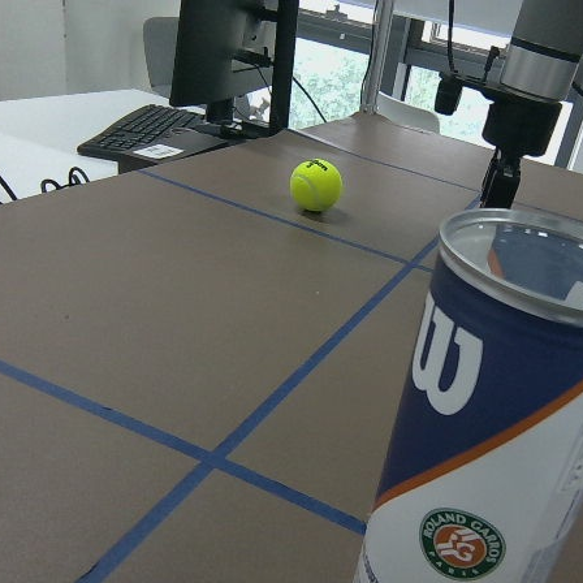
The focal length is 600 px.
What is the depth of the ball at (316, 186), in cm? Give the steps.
Real size ≈ 6.6 cm
Opposite edges: (316, 159), (316, 211)
Size in the image = 211 − 159 = 52 px
Distance from the camera = focal length × real size ÷ size in the image = 600 × 6.6 ÷ 52 = 76.2 cm
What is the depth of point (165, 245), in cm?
62.6
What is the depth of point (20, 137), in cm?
114.6
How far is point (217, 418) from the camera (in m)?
0.410
